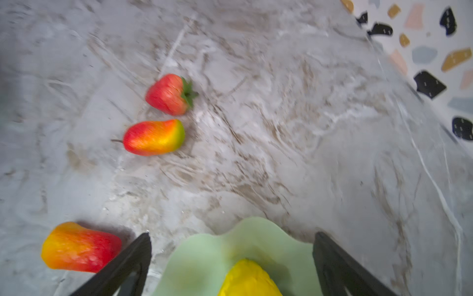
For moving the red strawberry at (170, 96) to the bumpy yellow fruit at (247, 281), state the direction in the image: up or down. Down
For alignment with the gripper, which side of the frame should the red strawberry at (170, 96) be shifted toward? Right
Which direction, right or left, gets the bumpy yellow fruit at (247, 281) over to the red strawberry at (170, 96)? Left
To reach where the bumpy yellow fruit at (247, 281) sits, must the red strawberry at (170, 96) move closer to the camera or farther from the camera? Closer
